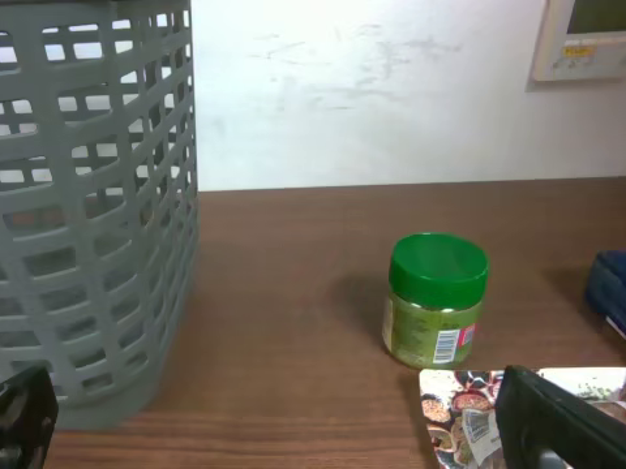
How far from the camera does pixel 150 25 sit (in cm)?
21.3

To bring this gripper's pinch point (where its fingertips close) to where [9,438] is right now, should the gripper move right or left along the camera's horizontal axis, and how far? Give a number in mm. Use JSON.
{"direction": "left", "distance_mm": 46}

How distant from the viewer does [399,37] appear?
53.0cm

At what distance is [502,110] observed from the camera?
23.14 inches

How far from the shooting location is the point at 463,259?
29.7cm

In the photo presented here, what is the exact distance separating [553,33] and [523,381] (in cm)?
58.2

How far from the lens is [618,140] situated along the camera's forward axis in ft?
2.038

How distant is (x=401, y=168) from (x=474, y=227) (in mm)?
152

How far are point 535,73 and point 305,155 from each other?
312mm

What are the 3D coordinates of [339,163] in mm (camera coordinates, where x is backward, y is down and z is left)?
(-610, -102, -37)

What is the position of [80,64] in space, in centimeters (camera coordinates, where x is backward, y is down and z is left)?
(-16.0, -6.7, 9.2)

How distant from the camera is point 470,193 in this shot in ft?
1.968

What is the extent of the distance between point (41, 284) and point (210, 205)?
386 mm

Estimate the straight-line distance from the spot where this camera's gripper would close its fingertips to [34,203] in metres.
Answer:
0.140

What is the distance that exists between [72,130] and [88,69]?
0.026 meters

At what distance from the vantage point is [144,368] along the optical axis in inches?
10.22

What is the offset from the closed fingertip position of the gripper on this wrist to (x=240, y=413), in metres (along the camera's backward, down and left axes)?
(-0.188, 0.087, 0.042)

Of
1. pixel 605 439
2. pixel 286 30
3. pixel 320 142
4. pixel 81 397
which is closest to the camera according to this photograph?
pixel 605 439

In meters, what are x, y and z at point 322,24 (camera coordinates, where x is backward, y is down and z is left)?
(-0.517, -0.257, -0.011)

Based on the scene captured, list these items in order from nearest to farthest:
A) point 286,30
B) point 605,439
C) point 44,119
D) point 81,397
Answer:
point 605,439 < point 44,119 < point 81,397 < point 286,30

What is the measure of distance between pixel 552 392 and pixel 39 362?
238mm

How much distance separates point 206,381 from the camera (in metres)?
0.305

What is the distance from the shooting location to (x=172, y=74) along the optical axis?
264 mm

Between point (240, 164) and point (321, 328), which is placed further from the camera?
point (240, 164)

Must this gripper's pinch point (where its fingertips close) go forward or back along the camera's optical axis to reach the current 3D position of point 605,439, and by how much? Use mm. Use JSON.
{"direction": "back", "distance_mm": 29}

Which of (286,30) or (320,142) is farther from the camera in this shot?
(320,142)

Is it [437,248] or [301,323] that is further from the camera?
[301,323]
